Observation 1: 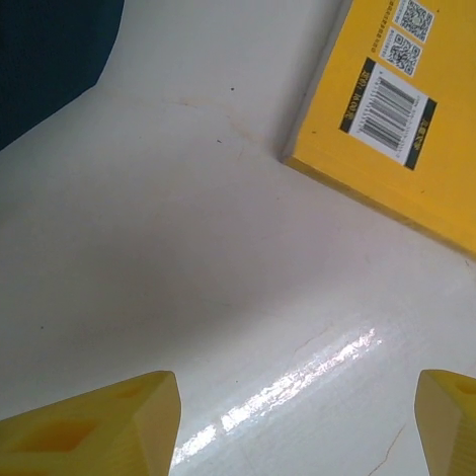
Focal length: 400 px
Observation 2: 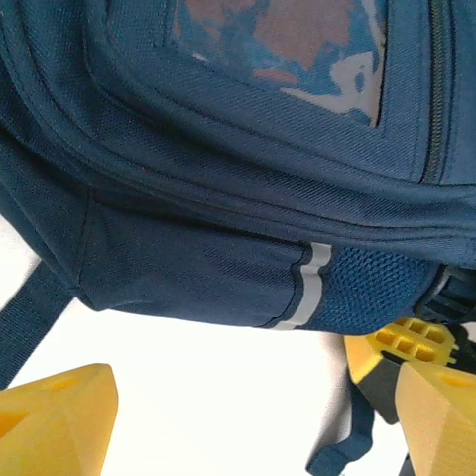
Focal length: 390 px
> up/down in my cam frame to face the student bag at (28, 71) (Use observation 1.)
up
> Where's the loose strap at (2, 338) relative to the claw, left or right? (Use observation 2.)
left
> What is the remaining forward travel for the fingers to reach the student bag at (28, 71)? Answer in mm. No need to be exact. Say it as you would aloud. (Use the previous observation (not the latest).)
forty-nine millimetres
